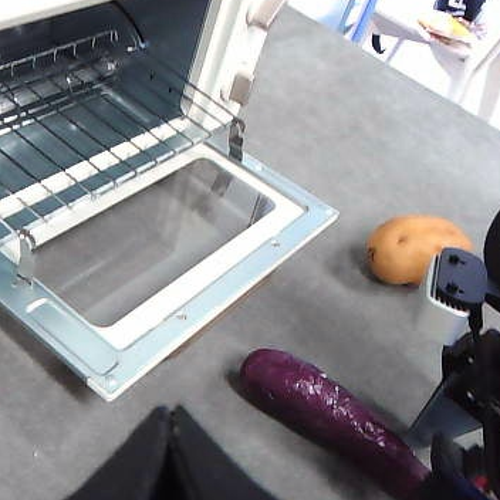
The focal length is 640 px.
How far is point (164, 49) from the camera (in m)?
0.59
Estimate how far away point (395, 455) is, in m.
0.42
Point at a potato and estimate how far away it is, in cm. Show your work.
Location: (402, 247)
Endpoints: (372, 271), (450, 222)
Size in pixels = sqrt((450 - 372)^2 + (271 - 222)^2) = 92 px
Physical size ≈ 8.0 cm
Depth = focal length * physical size / size in pixels = 640 * 8.0 / 92 = 55.7 cm
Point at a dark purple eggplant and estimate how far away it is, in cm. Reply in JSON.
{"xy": [286, 385], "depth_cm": 43.9}
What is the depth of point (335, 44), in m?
0.89
